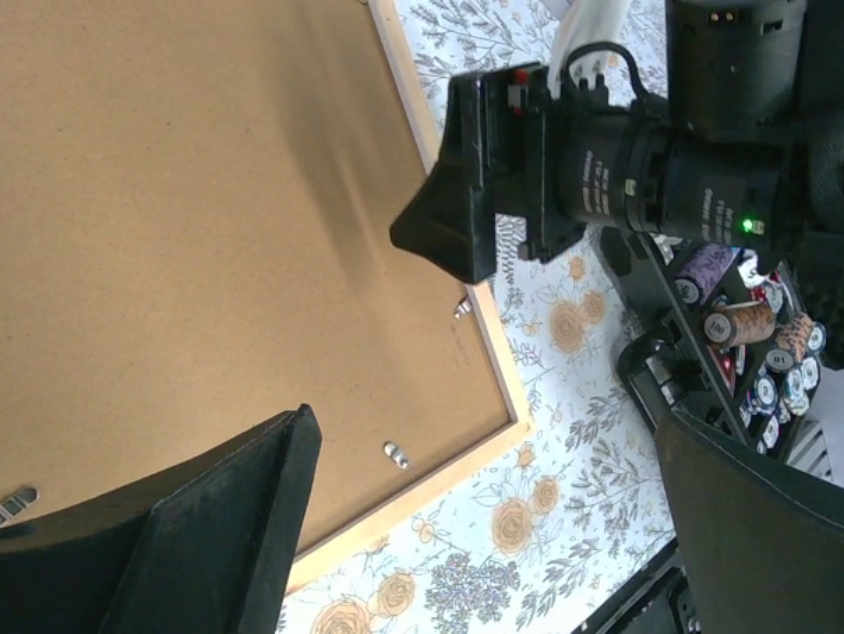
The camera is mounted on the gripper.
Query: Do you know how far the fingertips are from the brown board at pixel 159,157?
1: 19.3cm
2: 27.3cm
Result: 2
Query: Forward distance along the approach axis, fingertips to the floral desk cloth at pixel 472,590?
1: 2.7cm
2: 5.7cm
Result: 2
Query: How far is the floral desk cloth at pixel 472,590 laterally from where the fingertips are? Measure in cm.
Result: Left 1.3cm.
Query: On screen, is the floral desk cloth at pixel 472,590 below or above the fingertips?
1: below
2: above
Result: 1
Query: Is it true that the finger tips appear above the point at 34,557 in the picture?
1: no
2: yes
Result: 2
